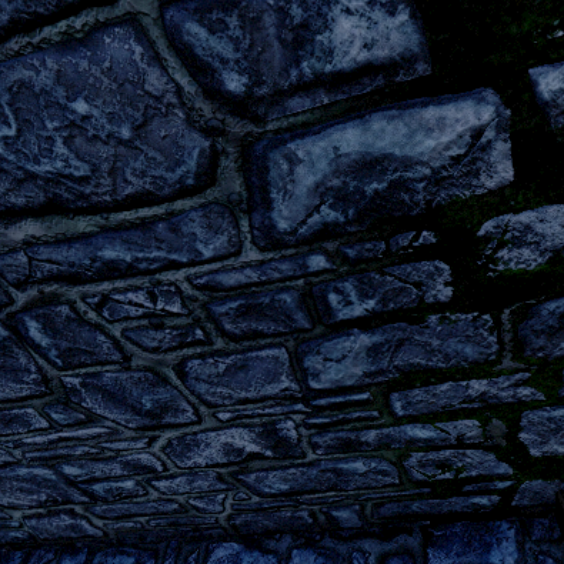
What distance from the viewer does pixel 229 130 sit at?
54.3 inches

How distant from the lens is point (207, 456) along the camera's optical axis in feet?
8.70

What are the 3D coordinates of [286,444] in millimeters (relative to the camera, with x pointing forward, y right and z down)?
(2504, 27, 894)

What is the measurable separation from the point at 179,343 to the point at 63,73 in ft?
3.70

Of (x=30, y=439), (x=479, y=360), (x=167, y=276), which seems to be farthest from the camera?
(x=30, y=439)

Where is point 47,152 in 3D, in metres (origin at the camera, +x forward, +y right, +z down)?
(1.48, -0.74, -0.41)

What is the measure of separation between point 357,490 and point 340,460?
0.37 metres

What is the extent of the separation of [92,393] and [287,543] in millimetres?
1873

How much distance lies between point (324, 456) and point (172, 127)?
194 centimetres

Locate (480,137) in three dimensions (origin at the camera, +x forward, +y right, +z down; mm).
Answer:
(1323, 583, -422)

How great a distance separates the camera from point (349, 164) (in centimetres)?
141

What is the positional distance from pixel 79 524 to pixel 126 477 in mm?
972

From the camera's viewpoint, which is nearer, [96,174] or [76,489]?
[96,174]

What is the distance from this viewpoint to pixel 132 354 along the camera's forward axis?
2.10 m

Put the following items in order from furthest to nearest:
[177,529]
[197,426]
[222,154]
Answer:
[177,529], [197,426], [222,154]

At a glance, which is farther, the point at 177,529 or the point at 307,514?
the point at 177,529

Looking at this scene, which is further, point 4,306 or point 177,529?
point 177,529

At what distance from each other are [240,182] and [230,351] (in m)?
0.84

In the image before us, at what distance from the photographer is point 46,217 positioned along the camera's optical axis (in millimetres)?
1647

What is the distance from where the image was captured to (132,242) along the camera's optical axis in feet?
5.53

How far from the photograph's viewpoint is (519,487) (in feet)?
8.57

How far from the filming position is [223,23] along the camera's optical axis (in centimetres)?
119

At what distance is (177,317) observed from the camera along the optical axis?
6.31ft
